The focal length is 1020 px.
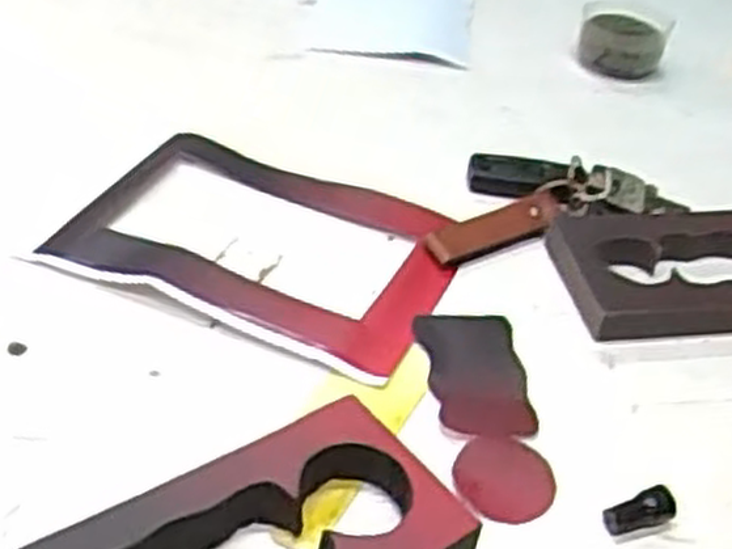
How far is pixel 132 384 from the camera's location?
0.445 meters

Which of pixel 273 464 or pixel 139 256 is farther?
pixel 139 256

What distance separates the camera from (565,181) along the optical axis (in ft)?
1.855

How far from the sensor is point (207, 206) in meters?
0.557

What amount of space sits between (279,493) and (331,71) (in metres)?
0.382

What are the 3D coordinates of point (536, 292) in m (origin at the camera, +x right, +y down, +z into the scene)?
(0.085, 0.009, 0.507)

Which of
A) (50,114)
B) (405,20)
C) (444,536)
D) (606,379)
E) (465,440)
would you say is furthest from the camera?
(405,20)

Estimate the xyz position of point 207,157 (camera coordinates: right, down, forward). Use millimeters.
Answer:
(-93, -68, 598)

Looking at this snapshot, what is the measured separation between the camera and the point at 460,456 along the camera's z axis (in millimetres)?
417

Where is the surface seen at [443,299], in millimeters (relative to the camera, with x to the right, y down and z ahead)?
(38, 12, 498)

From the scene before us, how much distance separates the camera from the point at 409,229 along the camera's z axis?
0.546 m

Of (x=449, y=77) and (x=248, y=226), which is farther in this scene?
(x=449, y=77)

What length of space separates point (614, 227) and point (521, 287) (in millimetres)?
68

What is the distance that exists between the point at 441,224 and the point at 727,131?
0.235 m

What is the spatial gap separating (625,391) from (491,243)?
0.378 feet

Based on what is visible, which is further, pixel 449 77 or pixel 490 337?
pixel 449 77

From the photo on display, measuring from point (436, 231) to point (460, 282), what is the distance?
0.109 ft

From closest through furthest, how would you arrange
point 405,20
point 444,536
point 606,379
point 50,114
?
point 444,536 → point 606,379 → point 50,114 → point 405,20

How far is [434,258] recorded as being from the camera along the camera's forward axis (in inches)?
20.30

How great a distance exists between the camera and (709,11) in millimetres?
778

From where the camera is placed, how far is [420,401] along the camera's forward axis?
1.454 ft

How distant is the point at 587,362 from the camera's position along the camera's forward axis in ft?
1.554

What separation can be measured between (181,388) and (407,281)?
0.126 m
